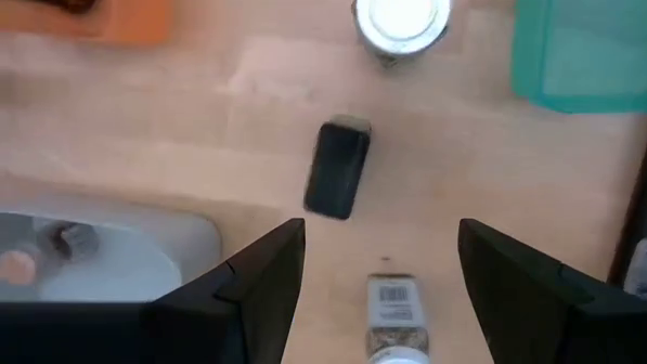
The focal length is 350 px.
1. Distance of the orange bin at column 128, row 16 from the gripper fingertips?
0.26 m
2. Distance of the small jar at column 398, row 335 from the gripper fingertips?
0.16 m
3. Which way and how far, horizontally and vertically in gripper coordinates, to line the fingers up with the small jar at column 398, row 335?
0.02 m right, 0.13 m down
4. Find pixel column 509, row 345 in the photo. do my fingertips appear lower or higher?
higher
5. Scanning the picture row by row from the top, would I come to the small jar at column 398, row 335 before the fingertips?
no
